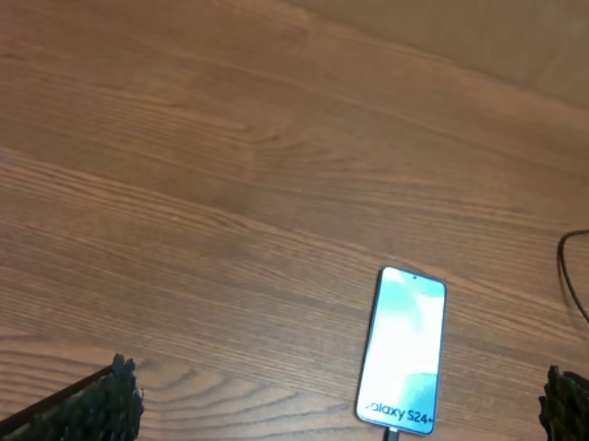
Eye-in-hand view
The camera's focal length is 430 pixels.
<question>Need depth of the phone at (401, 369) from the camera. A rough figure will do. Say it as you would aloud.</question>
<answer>forty-one centimetres</answer>
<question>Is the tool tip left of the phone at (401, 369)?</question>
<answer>yes</answer>
